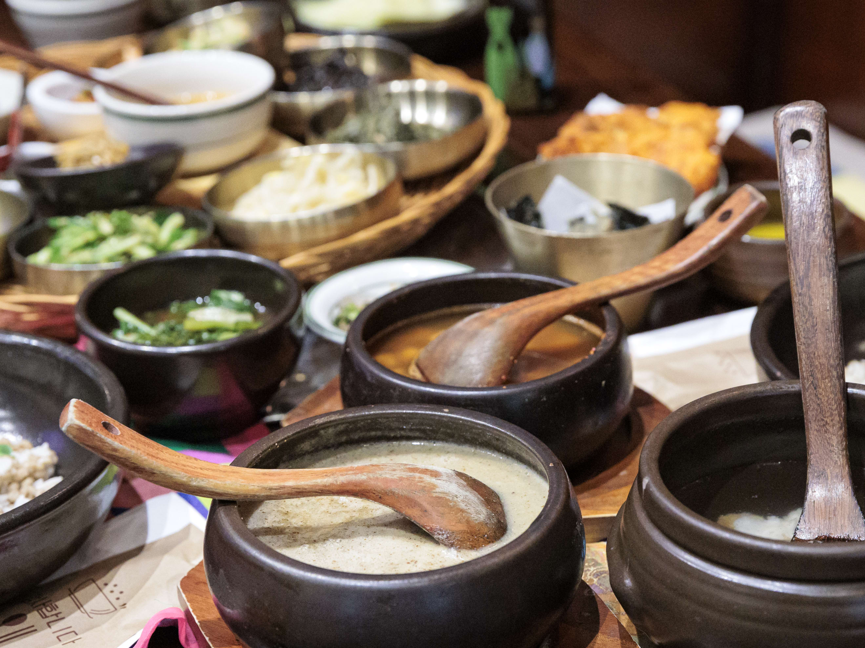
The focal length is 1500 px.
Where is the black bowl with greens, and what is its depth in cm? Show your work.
Position in the image: (193, 338)
Edges: (80, 330), (297, 343)
Size in pixels = sqrt((297 - 80)^2 + (343 - 330)^2) = 217 px
Actual size: about 11.7 cm
Distance from the camera = focal length * actual size / size in pixels = 1500 * 11.7 / 217 = 80.9 cm
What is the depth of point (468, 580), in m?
0.57
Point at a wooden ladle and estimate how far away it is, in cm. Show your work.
Position in the image: (372, 482)
Edges: (62, 429), (501, 516)
Size in pixels = sqrt((501 - 62)^2 + (516 - 429)^2) = 448 px
Actual size: about 18.1 cm
Distance from the camera = focal length * actual size / size in pixels = 1500 * 18.1 / 448 = 60.6 cm
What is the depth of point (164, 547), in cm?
71.4
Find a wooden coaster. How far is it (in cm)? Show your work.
Position in the image: (588, 475)
Edges: (293, 407), (637, 472)
Size in pixels = sqrt((637 - 293)^2 + (472 - 407)^2) = 350 px
Actual size: about 17.3 cm
Distance from the camera = focal length * actual size / size in pixels = 1500 * 17.3 / 350 = 74.1 cm
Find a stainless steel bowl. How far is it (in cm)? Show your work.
Position in the image: (592, 246)
Edges: (489, 208), (683, 221)
Size in pixels = sqrt((683 - 489)^2 + (221 - 208)^2) = 194 px
Actual size: about 11.8 cm
Distance from the camera = focal length * actual size / size in pixels = 1500 * 11.8 / 194 = 91.2 cm
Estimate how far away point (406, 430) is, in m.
0.66
